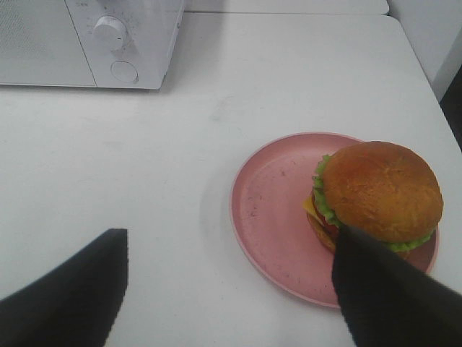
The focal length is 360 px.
Suppose the photo fades out column by column, beginning on the left. Is the burger at x=378, y=190 gone before the middle of the picture?
no
In the camera image, does the burger at x=378, y=190 fail to be on the gripper's left?
yes
